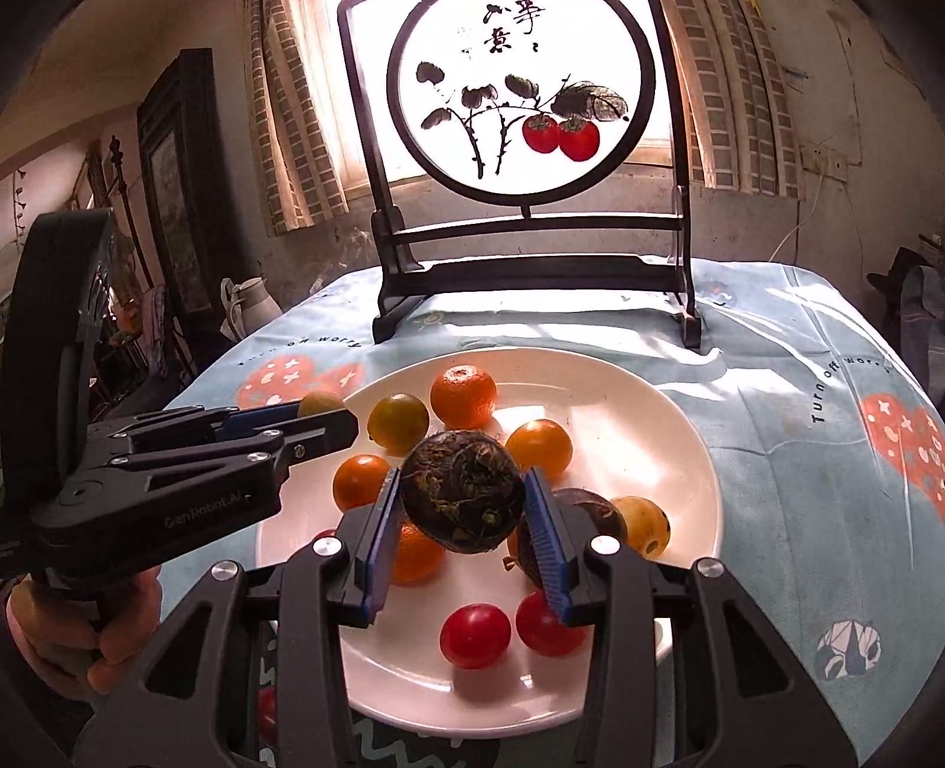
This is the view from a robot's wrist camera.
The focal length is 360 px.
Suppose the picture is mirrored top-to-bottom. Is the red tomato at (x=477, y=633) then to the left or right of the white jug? right
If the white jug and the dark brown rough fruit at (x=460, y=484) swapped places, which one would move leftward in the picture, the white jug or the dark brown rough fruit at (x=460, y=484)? the dark brown rough fruit
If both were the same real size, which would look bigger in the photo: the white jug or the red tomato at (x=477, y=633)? the red tomato
